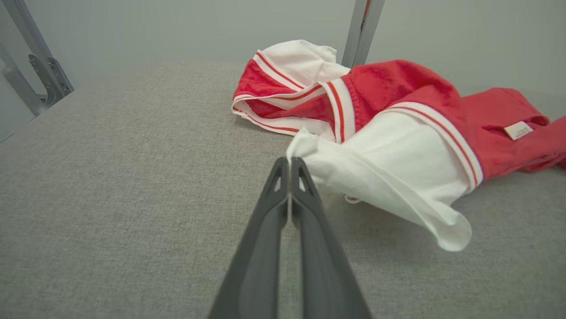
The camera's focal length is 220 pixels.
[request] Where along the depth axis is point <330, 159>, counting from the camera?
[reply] Roughly 0.104 m
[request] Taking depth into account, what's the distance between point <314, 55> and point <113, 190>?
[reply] Roughly 0.258 m
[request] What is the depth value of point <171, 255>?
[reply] Roughly 0.141 m
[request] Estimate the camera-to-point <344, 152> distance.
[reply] Roughly 0.106 m
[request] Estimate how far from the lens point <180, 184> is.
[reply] Roughly 0.179 m
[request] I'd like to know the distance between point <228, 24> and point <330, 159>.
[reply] Roughly 0.659 m
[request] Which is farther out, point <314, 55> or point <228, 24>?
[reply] Point <228, 24>
